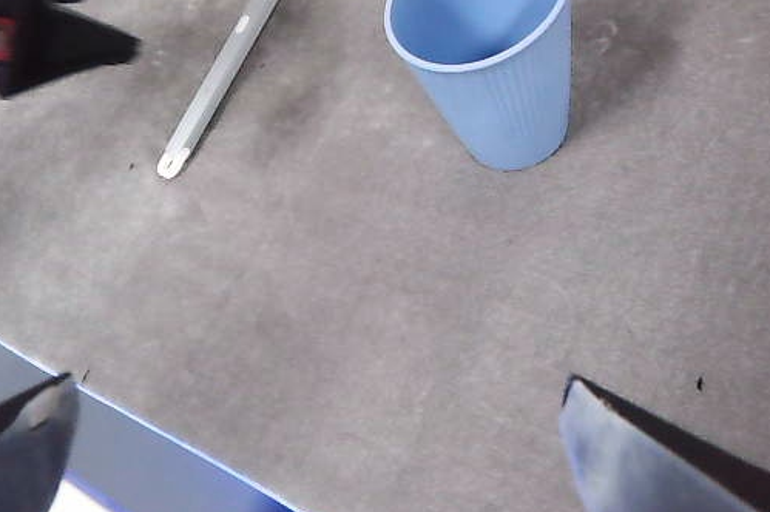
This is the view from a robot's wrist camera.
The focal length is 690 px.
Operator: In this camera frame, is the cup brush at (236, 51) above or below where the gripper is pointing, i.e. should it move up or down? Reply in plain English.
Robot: Up, in the image.
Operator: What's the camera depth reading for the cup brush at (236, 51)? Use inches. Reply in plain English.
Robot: Its depth is about 19.8 in.
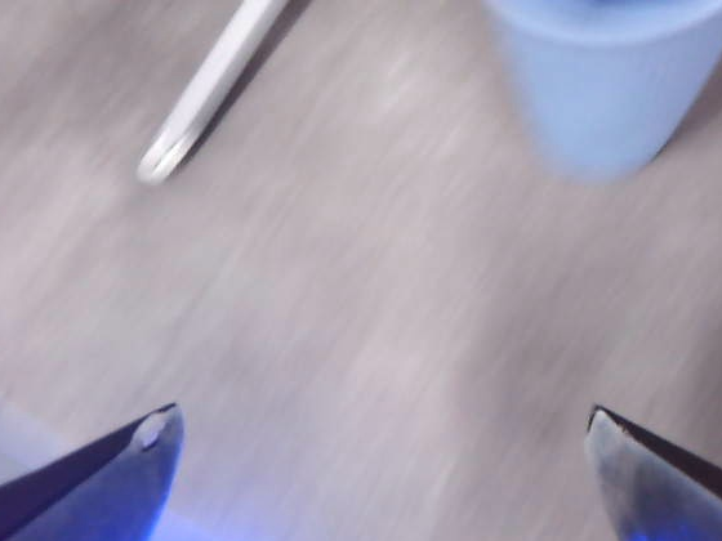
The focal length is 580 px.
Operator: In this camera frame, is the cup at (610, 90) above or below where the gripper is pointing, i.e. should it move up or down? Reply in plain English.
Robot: Up, in the image.
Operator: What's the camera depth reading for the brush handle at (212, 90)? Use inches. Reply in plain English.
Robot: Its depth is about 12.0 in.
